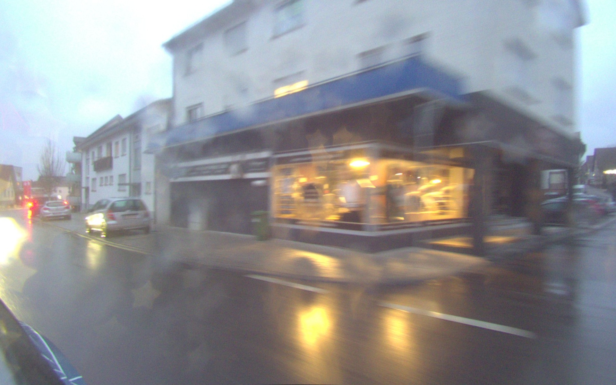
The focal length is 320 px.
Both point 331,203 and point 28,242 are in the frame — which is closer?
point 331,203

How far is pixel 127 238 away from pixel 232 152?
16.7ft

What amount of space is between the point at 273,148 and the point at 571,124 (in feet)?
43.5

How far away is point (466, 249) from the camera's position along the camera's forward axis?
8652 millimetres

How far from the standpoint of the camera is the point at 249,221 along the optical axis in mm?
11926

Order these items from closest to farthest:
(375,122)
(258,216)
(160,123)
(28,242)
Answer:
1. (375,122)
2. (258,216)
3. (28,242)
4. (160,123)

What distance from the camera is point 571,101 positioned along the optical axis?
46.2ft

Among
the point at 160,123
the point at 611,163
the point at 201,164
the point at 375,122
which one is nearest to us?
the point at 375,122

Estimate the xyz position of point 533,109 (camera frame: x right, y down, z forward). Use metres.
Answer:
(7.73, -2.68, 10.76)

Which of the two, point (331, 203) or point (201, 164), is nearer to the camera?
point (331, 203)

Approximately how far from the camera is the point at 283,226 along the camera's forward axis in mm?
10667

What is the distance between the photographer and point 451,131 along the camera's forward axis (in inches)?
353

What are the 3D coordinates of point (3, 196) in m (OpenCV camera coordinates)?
(-63.36, 1.04, 67.63)

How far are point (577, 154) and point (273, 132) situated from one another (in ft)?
45.6

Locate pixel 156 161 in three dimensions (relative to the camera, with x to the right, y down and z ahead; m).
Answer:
(-8.10, -1.61, 17.71)

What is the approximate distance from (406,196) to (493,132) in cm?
280

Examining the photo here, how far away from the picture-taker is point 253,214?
34.9ft

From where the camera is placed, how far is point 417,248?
920cm

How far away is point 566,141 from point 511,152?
5.40 m

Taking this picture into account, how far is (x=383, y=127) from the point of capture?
867 cm

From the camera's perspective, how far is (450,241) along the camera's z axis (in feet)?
31.1

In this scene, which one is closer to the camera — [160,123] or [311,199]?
[311,199]

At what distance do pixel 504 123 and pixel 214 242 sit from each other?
370 inches
